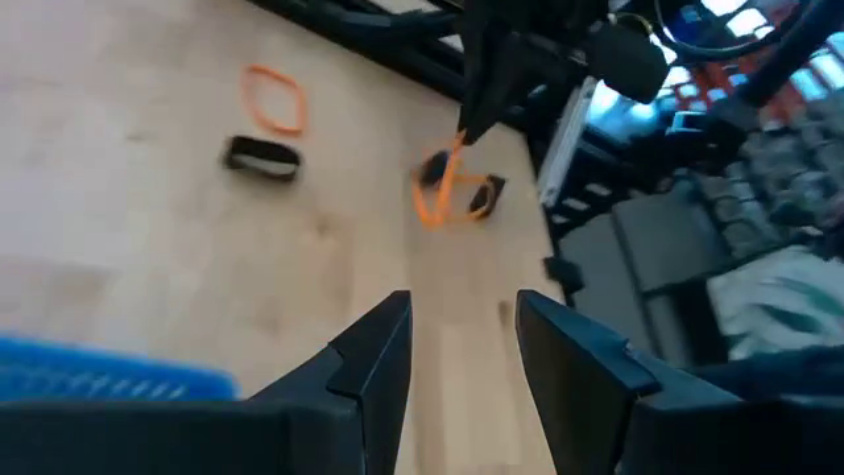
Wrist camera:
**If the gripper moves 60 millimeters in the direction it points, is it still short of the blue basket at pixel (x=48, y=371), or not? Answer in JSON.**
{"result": false}

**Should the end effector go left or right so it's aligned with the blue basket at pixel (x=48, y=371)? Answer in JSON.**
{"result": "left"}

